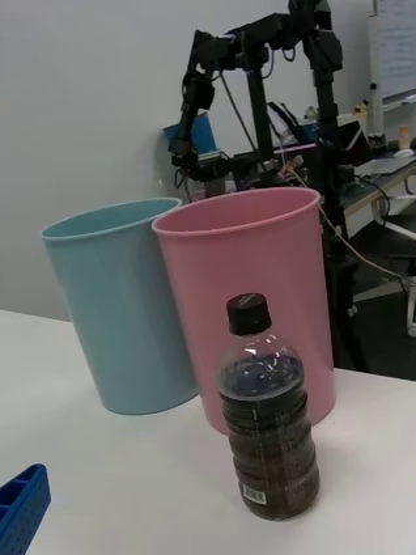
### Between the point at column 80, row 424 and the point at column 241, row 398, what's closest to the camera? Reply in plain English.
In this photo, of the point at column 80, row 424 and the point at column 241, row 398, the one closer to the camera is the point at column 241, row 398.

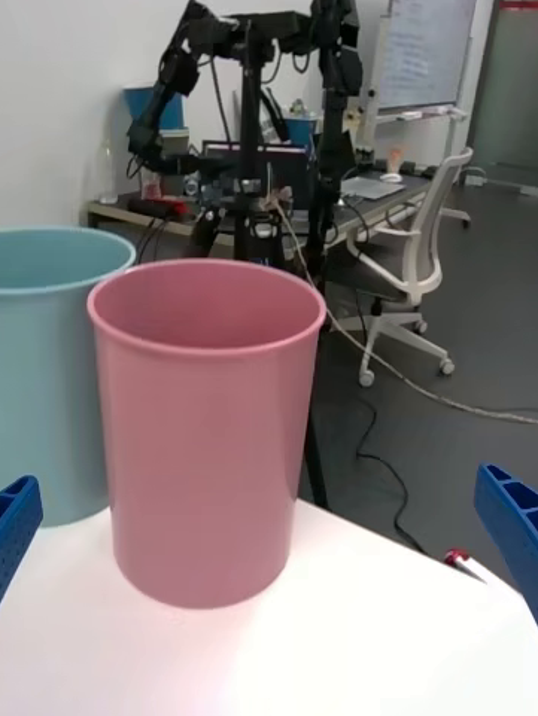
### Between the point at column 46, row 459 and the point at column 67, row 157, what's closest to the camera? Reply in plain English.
In this photo, of the point at column 46, row 459 and the point at column 67, row 157, the one closer to the camera is the point at column 46, row 459.

